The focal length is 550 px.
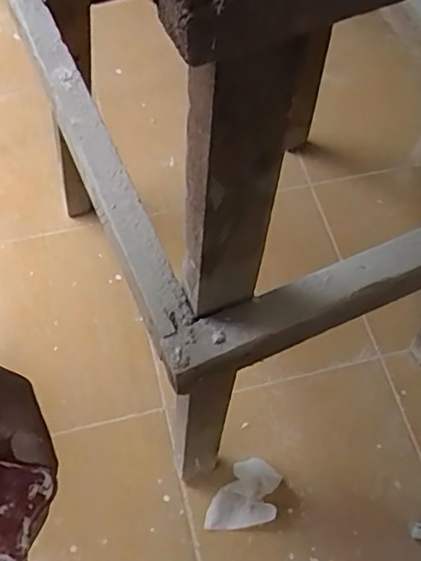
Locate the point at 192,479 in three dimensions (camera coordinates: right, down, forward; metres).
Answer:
(-0.029, 0.323, 0.873)

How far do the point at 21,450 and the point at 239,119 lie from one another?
0.719 ft

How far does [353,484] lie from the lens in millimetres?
881

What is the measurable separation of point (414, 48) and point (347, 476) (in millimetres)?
649

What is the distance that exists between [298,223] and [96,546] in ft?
2.51

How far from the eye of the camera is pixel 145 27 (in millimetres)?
1229

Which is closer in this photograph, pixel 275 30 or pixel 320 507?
pixel 275 30

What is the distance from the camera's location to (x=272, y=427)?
0.92 m

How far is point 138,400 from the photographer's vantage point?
94.2 centimetres

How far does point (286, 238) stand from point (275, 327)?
0.80 m

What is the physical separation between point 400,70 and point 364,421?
22.05 inches

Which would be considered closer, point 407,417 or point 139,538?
point 139,538

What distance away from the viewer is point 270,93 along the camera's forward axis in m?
0.31

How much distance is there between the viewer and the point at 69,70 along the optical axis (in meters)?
0.62

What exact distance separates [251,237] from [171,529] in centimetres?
60.1

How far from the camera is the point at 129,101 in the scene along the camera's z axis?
126.6 centimetres

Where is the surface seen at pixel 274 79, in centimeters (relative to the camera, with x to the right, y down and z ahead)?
(3.4, -10.6, 29.7)

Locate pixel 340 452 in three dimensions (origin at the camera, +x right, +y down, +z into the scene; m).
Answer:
(0.220, 0.291, 0.907)

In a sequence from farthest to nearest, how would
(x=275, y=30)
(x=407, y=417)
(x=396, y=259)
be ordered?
(x=407, y=417) → (x=396, y=259) → (x=275, y=30)

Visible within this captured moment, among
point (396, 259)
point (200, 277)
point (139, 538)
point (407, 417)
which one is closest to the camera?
point (200, 277)

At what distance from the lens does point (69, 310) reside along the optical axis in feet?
3.38

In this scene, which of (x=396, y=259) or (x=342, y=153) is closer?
(x=396, y=259)

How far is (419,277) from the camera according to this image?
53.7 cm
